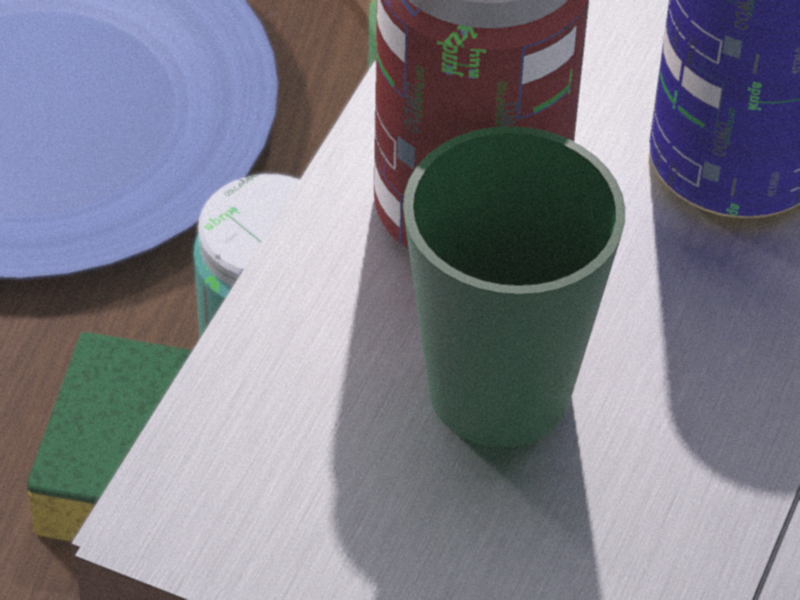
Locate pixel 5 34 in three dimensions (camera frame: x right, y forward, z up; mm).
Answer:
(-216, 1393, 145)

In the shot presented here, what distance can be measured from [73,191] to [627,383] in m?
0.515

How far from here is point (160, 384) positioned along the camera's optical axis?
1196 mm

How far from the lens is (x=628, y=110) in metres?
0.960

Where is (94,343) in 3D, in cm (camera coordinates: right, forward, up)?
(-14.5, 121.1, -2.1)

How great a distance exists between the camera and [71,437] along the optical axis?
3.858ft

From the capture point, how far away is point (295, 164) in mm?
1342

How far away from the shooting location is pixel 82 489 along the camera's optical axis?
3.798ft

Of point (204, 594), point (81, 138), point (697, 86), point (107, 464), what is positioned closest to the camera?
point (204, 594)

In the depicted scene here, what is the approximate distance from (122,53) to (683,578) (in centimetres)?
64.8

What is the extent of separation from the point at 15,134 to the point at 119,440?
0.240 metres

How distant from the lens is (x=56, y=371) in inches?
49.28

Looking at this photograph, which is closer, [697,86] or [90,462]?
[697,86]

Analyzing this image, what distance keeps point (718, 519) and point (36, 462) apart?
423 millimetres

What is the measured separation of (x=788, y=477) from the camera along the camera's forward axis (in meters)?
0.854

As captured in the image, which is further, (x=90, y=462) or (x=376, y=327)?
(x=90, y=462)

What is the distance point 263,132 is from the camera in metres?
1.328

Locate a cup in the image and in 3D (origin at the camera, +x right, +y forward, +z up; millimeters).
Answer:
(513, 237), at (38, 854, 21)
